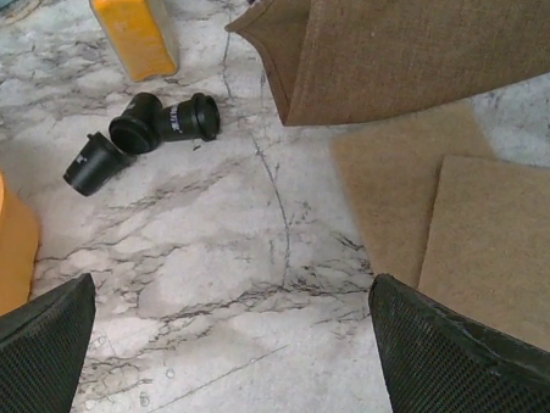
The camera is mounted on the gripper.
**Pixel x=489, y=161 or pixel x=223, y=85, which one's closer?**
Pixel x=489, y=161

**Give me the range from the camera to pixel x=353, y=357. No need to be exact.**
28 centimetres

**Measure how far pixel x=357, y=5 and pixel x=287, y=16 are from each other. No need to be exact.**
5 centimetres

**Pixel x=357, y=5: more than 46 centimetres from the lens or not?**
Nope

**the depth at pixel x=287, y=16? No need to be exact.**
34 centimetres

